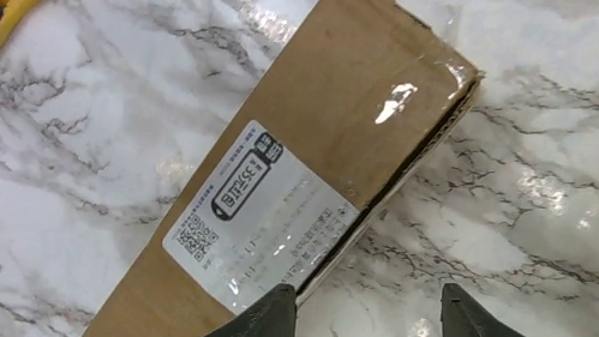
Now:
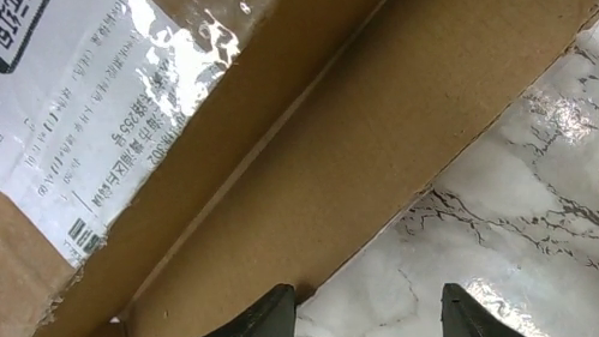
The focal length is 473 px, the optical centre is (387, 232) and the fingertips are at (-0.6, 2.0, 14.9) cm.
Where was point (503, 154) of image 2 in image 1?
[487, 230]
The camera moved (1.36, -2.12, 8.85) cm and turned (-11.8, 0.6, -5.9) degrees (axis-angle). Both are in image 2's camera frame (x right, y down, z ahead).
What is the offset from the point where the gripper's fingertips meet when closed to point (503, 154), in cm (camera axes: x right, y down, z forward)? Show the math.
Same point in image 1: (487, 230)
Lens distortion: small
Corrected for the turn = (487, 230) rotated by (11.8, -0.6, 5.9) degrees = (489, 142)
Shift in x = 489 − 503 = -14 px
Pixels from centre = 489 − 387 = 102 px
Depth = (focal length × move right − pixels from centre × move ahead) / shift = (473 × 1.36 − 102 × 8.85) / (-14) = (643.28 − 902.7) / (-14) = -259.42 / (-14) = 18.5 cm
Right of the camera = (x − centre x) × depth / focal length = (503 − 387) × 18.5 / 473 = 4.5 cm
Down from the camera = (y − centre y) × depth / focal length = (154 − 232) × 18.5 / 473 = -3.1 cm
Offset = (right, down, depth) − fingertips = (4.5, -3.1, 18.5) − (-0.6, 2.0, 14.9) = (5.1, -5.1, 3.6) cm
Between the fingers? no
